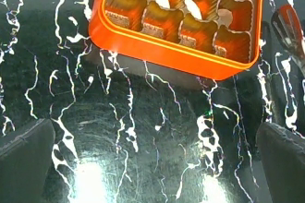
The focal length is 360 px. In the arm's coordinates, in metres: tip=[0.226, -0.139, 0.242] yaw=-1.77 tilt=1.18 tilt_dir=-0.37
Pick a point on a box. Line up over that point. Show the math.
Box: pixel (177, 55)
Spot straight below the gripper: (70, 165)
Error right in the image ≈ 0.097 m
Error up in the image ≈ 0.115 m
Image right, in the arm's axes = (cos(yaw), sin(yaw)) = (cos(-1.77), sin(-1.77)) = (-0.198, -0.980)
Image up, in the arm's axes = (-sin(yaw), cos(yaw)) = (0.980, -0.198)
Move = error right * image right + error up * image up = 0.097 * (-0.198, -0.980) + 0.115 * (0.980, -0.198) = (0.093, -0.118) m
New position = tip + move = (0.226, -0.139) + (0.093, -0.118) = (0.319, -0.257) m
Length of the move = sqrt(0.093^2 + (-0.118)^2) = 0.150 m
Lined up before the move (within 0.02 m)? 0.150 >= 0.02, so no
